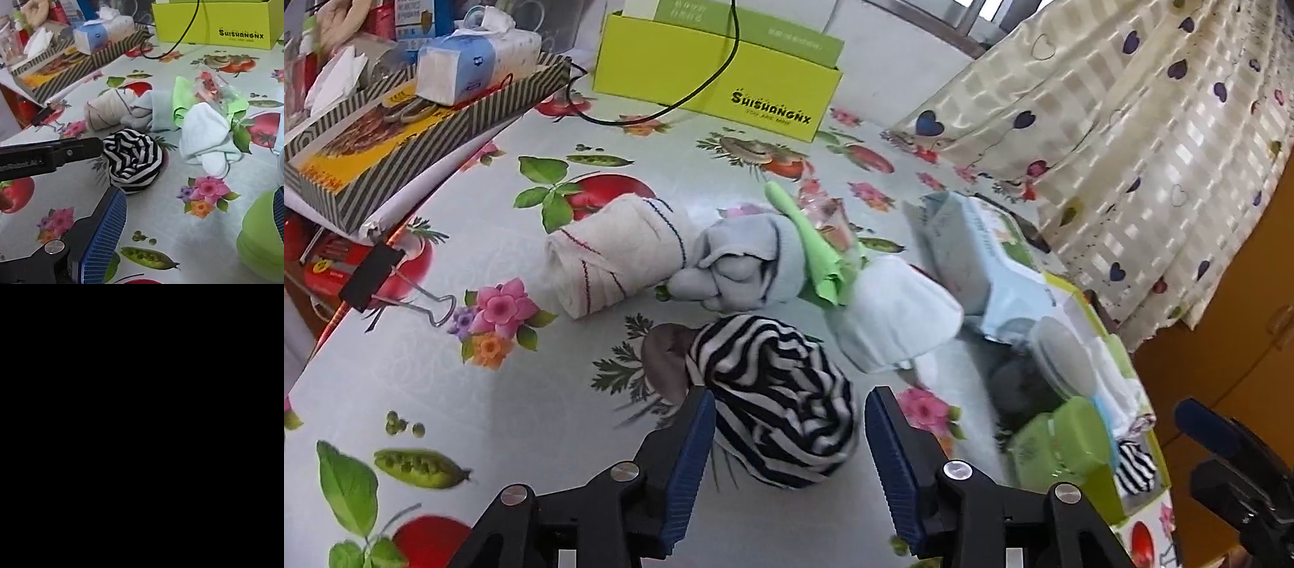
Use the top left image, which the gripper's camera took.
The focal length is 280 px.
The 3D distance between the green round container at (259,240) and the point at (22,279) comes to 0.142 m.
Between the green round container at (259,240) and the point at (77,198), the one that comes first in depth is the green round container at (259,240).
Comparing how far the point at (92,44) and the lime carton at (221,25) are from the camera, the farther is the point at (92,44).
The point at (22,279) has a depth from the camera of 0.073 m.
